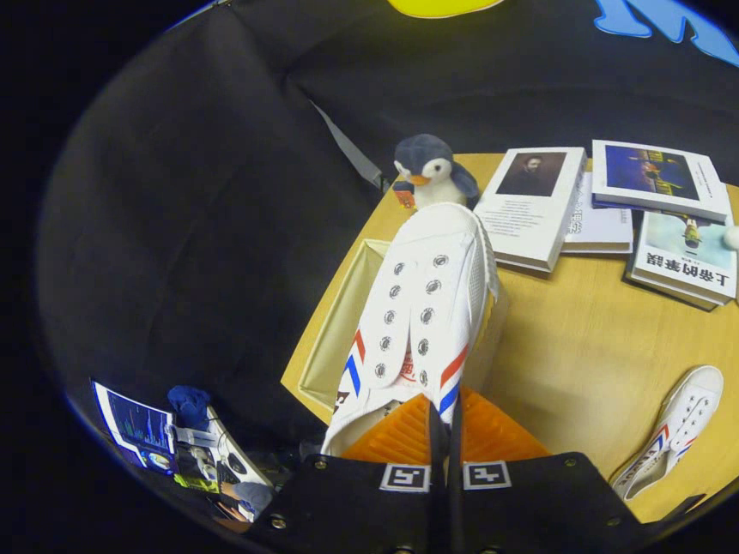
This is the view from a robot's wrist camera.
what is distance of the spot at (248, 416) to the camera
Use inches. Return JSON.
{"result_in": 39.2}
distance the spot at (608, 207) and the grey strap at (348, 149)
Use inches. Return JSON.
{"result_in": 41.7}
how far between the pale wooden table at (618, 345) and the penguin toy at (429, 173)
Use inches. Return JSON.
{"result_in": 16.7}
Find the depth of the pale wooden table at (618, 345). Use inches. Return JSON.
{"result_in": 10.5}
